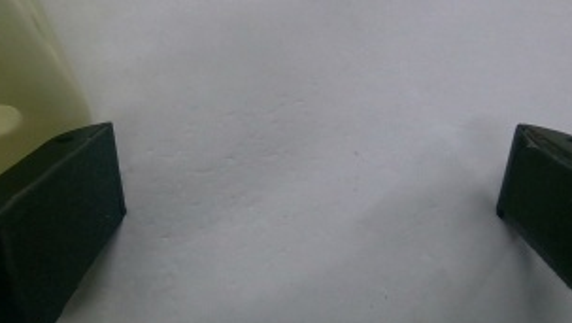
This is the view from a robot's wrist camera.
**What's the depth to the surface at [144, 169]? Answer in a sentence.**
The camera is separated from the surface at [144, 169] by 0.102 metres.

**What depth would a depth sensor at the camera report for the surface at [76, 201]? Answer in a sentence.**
The surface at [76, 201] is at a depth of 0.073 metres.

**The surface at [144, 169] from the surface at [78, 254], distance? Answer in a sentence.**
Measured point to point, the surface at [144, 169] and the surface at [78, 254] are 0.033 metres apart.

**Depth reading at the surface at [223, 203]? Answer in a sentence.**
The surface at [223, 203] has a depth from the camera of 0.099 metres.

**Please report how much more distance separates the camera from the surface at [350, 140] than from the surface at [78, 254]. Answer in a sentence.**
The extra depth of the surface at [350, 140] over the surface at [78, 254] is 0.033 metres.

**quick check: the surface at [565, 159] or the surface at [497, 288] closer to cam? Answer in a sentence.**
Looking at the surface at [565, 159] and the surface at [497, 288], what sits nearer the lens is the surface at [565, 159].

